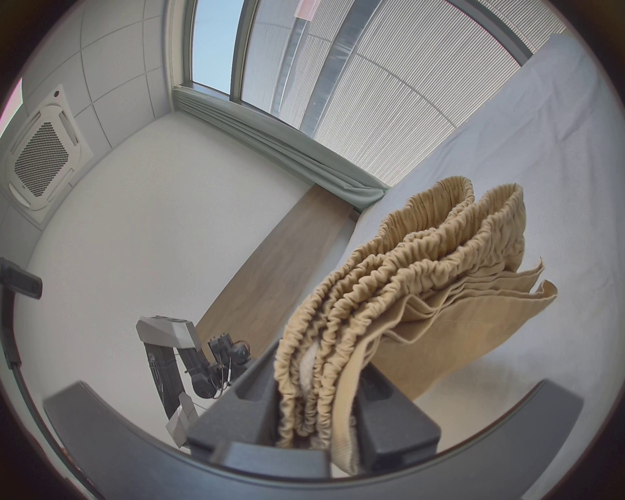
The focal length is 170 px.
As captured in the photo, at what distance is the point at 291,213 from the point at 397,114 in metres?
0.981

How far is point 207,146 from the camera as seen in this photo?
1.275 m

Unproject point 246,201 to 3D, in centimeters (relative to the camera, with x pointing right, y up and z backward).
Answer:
(-48.5, 36.2, -118.5)

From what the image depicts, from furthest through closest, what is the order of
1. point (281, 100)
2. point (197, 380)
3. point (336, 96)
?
point (281, 100) > point (336, 96) > point (197, 380)

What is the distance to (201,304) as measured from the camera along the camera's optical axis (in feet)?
2.751

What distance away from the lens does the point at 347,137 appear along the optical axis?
1.069 metres

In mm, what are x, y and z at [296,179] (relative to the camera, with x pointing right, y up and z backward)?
(-134, 621, -1408)

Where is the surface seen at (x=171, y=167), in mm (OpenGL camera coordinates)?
(-1208, 719, -1102)

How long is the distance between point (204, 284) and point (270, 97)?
1.531 metres

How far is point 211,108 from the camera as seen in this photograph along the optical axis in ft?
3.807

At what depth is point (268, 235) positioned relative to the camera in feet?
3.634

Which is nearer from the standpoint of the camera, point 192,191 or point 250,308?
point 250,308

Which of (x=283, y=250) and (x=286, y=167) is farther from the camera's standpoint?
(x=286, y=167)

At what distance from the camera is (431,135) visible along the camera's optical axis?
2.549 feet

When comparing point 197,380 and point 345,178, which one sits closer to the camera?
point 197,380

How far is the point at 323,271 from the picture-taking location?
3.673ft

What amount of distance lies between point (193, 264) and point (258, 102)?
1.452 metres

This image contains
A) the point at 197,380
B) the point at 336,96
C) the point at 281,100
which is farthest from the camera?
the point at 281,100

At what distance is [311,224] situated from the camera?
4.045ft

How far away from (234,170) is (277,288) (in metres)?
1.040

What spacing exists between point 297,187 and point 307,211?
27.0 centimetres

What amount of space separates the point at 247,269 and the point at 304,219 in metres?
0.540

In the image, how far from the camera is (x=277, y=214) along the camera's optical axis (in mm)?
1222
